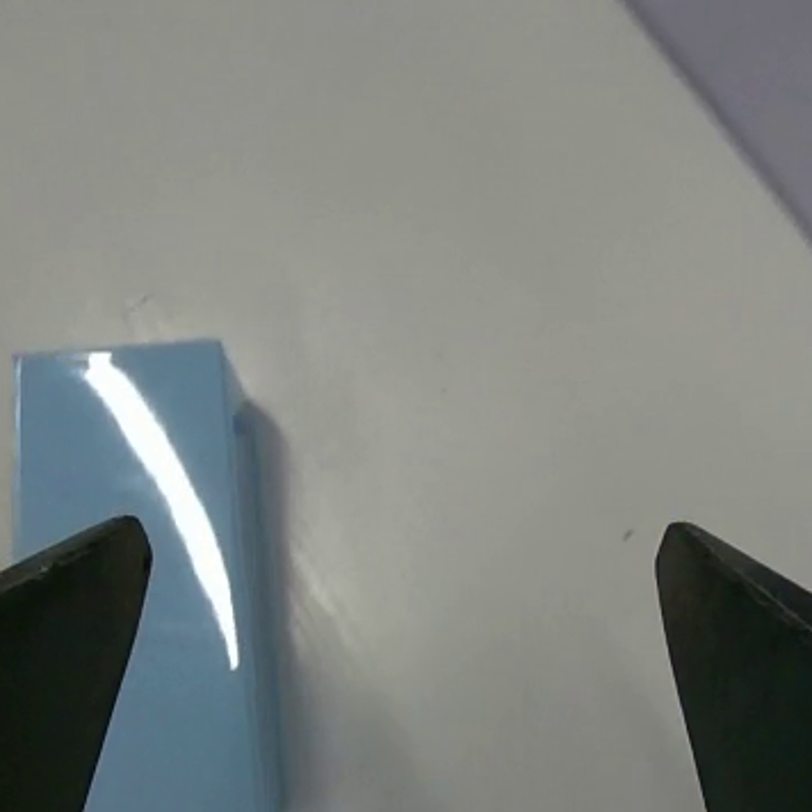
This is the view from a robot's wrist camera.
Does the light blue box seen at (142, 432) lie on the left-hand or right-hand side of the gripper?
left
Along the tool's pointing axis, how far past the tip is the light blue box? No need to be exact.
4 inches
